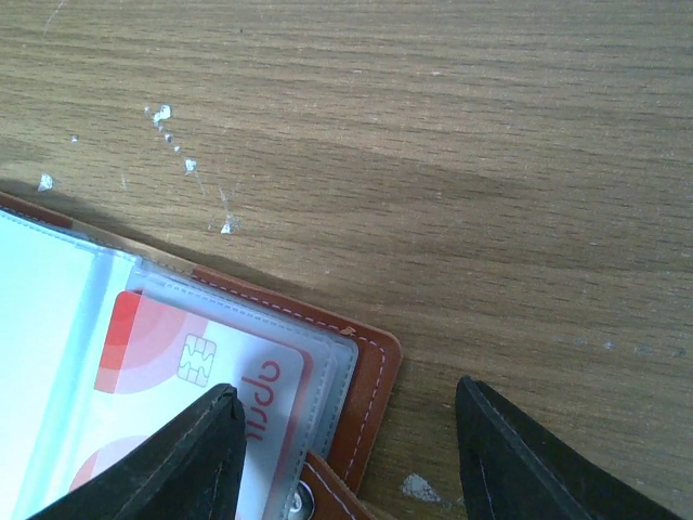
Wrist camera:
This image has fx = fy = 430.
Input: What's the distance to the red-and-white credit card at pixel x=185, y=347 from the camera position (centimetres)?
Output: Roughly 10.3 cm.
Input: What depth does the camera see the surface at x=642, y=430 at (centimetres)?
Output: Around 8.9 cm.
Input: Quick one: depth of the surface at x=67, y=361 (centimetres)?
Output: The surface at x=67, y=361 sits about 11.2 cm away.
Input: From the camera, how far is the surface at x=569, y=347 (centimetres)?
Output: I'd say 9.3 cm.
Input: Camera-to-surface at x=43, y=241 range (centimetres)?
Output: 11.3 cm from the camera.
Input: By how much does the camera's distance to the surface at x=133, y=51 exceed its distance to the surface at x=501, y=167 (centimetres)?
Output: Looks like 2.7 cm.
